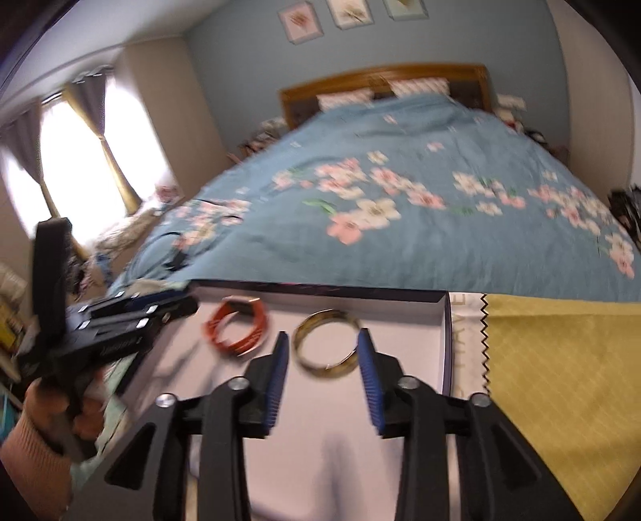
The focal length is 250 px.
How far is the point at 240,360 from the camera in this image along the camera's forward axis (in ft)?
0.70

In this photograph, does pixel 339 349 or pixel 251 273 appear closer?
pixel 339 349

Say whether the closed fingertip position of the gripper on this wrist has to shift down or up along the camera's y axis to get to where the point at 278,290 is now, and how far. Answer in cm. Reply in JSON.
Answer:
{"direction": "up", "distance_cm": 2.4}

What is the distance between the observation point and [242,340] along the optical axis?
0.21 metres

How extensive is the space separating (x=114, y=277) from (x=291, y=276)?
77.72 inches

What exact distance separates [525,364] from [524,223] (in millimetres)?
370

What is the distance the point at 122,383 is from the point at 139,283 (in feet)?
0.92

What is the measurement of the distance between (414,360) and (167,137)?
2.63 metres

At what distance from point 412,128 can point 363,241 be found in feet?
3.45

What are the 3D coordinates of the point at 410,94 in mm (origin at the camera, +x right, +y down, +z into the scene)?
(626, -1302, 1306)

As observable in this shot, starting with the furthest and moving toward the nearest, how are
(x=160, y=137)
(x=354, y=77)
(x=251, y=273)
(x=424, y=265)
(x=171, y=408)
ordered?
(x=160, y=137)
(x=354, y=77)
(x=251, y=273)
(x=424, y=265)
(x=171, y=408)

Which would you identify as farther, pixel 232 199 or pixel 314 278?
pixel 232 199

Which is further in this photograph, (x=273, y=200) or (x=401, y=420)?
(x=273, y=200)

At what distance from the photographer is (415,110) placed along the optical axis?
4.037 ft

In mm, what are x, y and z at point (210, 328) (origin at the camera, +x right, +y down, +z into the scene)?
(-115, 52, 232)

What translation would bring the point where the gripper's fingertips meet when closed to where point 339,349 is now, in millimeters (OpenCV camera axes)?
(13, 22, 68)

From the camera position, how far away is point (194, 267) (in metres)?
0.53

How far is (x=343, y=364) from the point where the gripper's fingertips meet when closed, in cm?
6.3

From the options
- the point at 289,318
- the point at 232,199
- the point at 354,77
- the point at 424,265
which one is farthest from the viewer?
the point at 354,77

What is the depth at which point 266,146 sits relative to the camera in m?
2.13

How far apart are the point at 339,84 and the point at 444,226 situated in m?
1.89

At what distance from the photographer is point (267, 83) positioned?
1.77m

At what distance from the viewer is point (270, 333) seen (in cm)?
22.9

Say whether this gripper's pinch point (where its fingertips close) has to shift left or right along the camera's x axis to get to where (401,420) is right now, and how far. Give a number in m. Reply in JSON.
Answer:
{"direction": "right", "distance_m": 0.023}

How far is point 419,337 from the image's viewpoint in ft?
0.60

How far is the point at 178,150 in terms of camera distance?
1903mm

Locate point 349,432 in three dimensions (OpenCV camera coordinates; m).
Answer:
(0.019, 0.106, 0.145)
